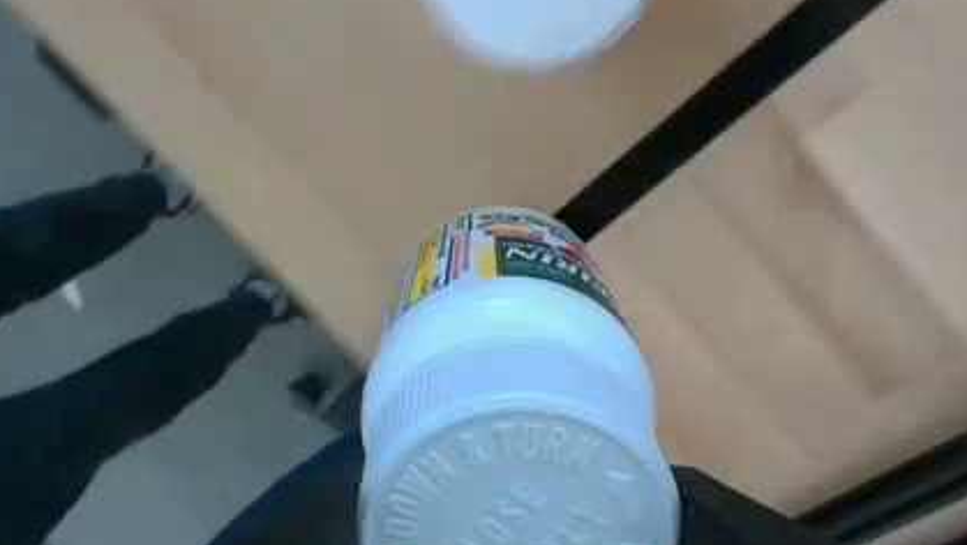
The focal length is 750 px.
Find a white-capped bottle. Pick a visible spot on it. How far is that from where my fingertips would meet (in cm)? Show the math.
Where the fingertips would meet: pixel (522, 495), depth ≈ 10.9 cm
White-capped bottle: pixel (511, 502), depth ≈ 9.5 cm
Forward = object depth − fingertip depth = 9.5 − 10.9 = -1.4 cm
Right of the fingertips ≈ -0.3 cm
Down from the fingertips ≈ -0.1 cm
Straight-line distance = √(forward² + right² + down²) = √((-1.4)² + (-0.3)² + (-0.1)²) = 1.4 cm
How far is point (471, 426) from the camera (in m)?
0.091
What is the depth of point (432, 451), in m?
0.093
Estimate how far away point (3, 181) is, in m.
1.400
